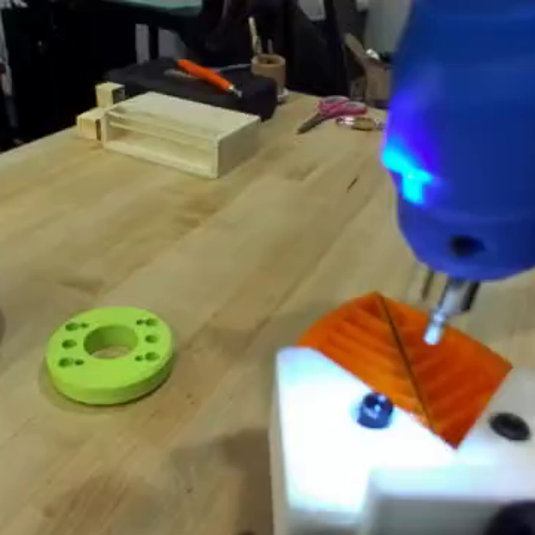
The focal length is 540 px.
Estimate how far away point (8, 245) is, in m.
0.519
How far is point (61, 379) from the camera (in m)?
0.354
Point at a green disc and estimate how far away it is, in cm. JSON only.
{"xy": [109, 358], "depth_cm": 39.4}
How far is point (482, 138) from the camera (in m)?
0.087
